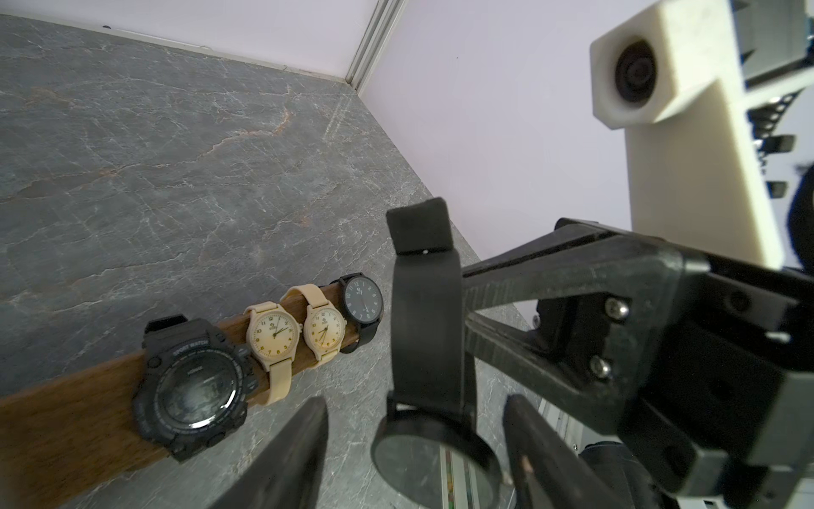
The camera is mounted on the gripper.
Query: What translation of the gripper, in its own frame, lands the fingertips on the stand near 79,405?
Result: 15.2 cm to the left, 3.1 cm down and 2.5 cm forward
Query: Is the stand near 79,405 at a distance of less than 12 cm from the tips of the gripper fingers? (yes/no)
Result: No
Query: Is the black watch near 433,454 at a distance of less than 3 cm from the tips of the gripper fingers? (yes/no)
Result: Yes
